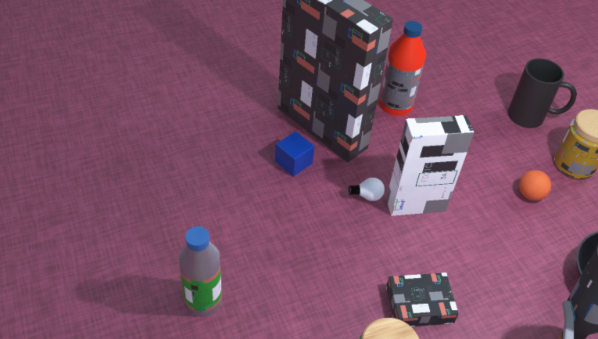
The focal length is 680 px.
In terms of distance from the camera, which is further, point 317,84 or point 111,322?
point 317,84

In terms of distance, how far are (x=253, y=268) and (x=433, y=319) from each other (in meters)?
0.275

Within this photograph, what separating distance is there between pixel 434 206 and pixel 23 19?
0.902 meters

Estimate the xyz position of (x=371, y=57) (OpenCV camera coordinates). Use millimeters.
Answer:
(109, -168, 1025)

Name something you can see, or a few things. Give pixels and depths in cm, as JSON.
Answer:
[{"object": "block", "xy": [294, 153], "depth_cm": 113.3}, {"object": "ball", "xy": [535, 185], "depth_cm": 112.3}, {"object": "box", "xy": [422, 299], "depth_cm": 98.6}, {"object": "bottle", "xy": [403, 71], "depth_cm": 119.4}]

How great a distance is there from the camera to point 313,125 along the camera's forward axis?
3.961 ft

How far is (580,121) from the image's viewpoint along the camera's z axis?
1136 mm

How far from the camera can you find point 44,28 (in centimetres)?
137.9

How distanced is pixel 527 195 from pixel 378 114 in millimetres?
306

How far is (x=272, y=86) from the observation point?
1.307 m

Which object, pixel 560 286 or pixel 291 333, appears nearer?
pixel 291 333

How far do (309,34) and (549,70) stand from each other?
46.8 centimetres

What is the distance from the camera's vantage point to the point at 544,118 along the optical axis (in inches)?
50.04

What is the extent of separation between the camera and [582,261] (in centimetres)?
105.6

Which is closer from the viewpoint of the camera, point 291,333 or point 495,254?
point 291,333

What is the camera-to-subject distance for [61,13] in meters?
1.413

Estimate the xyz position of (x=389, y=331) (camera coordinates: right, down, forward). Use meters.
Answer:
(0.109, 0.194, 0.823)

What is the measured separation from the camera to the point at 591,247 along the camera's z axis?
106.8cm
